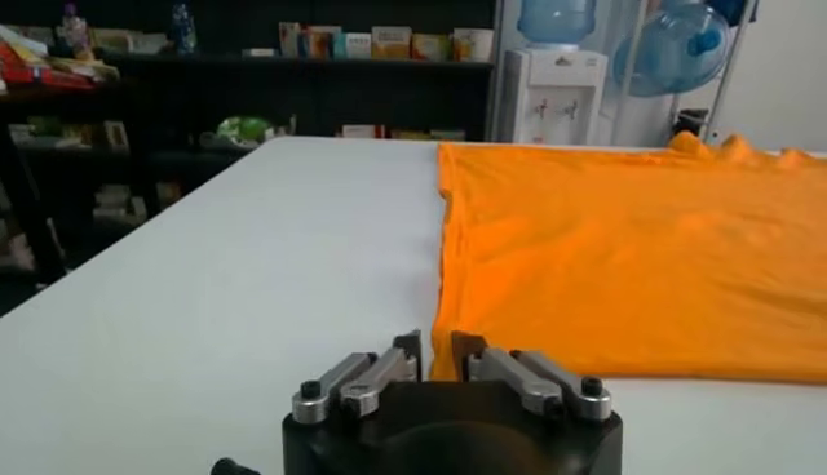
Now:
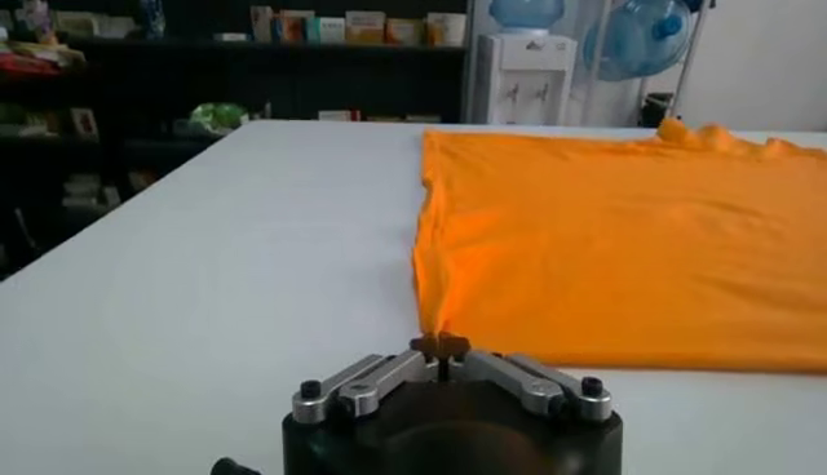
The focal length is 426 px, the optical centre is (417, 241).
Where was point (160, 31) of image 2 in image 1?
[191, 47]
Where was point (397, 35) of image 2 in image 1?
[423, 50]
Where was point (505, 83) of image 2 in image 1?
[533, 99]
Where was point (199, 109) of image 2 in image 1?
[226, 122]
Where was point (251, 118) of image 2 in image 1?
[276, 132]
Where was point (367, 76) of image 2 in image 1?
[392, 91]
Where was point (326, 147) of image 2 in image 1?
[352, 166]
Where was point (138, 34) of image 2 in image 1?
[170, 50]
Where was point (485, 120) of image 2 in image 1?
[511, 136]
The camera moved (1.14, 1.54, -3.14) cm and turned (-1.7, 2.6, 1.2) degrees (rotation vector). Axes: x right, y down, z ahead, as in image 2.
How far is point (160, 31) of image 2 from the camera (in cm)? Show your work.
Same point in image 1: (191, 47)
Lens distortion: small
Corrected for the turn = (191, 47) rotated by (1.7, -2.6, -1.2) degrees = (158, 31)
Disparity in x = 158 - 160 = -2 px, too small to triangulate
Depth: about 157.7 cm
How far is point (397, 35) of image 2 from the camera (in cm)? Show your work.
Same point in image 1: (423, 50)
Lens distortion: small
Corrected for the turn = (423, 50) rotated by (1.7, -2.6, -1.2) degrees = (399, 35)
Disparity in x = 399 - 397 = 2 px, too small to triangulate
Depth: about 166.1 cm
